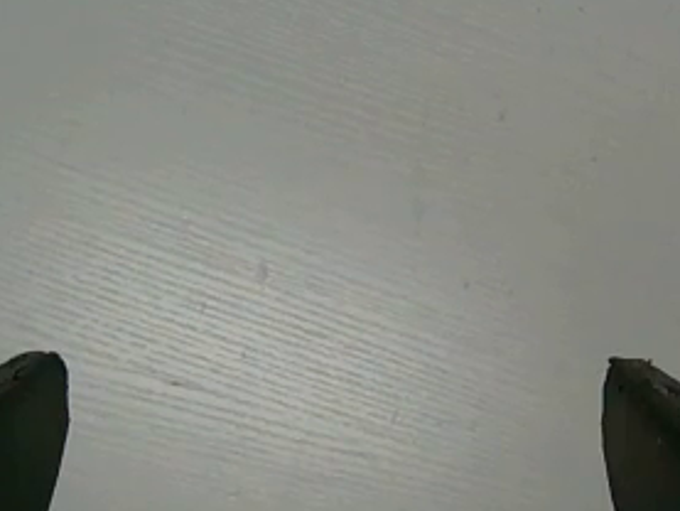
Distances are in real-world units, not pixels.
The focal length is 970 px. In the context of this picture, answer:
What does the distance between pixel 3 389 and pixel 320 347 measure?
228 mm

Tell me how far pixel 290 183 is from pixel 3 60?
0.367ft

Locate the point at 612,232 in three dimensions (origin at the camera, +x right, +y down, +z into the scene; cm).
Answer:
(11.2, -1.0, 39.3)

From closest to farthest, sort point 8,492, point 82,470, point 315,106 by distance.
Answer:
1. point 8,492
2. point 82,470
3. point 315,106

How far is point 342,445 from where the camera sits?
344mm

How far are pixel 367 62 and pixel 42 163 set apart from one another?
5.13 inches

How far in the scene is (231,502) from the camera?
13.00 inches

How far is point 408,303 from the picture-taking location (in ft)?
1.194

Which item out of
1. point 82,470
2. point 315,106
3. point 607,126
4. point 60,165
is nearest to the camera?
point 82,470

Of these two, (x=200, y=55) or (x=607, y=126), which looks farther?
(x=607, y=126)

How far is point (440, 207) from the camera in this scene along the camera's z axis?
37.7 cm

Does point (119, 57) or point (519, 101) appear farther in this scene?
point (519, 101)

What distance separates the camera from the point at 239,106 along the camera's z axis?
1.204ft

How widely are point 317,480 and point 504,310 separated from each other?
0.098 m

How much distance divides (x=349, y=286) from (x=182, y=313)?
0.062 metres

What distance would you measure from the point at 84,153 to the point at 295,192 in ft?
0.255

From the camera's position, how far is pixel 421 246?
1.216 ft

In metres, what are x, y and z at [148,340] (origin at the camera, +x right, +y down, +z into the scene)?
(-0.066, 0.030, 0.337)

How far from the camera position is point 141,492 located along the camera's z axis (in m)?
0.324

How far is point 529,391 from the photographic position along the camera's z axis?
1.204 feet

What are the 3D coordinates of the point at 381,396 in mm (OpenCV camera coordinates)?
(15, 52, 352)

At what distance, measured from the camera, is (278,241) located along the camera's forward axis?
0.357 m
